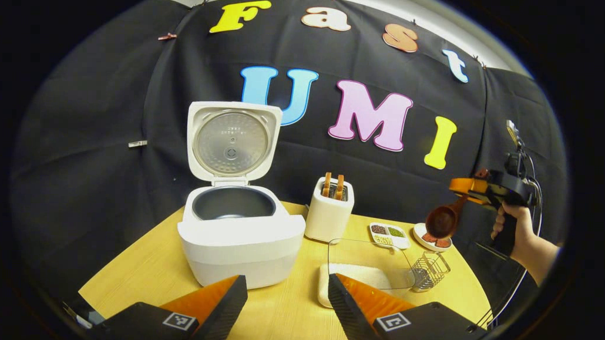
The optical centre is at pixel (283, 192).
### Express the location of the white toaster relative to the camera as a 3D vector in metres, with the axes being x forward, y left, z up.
(0.516, -0.123, -0.055)

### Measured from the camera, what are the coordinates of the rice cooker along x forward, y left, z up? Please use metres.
(0.267, 0.066, -0.086)

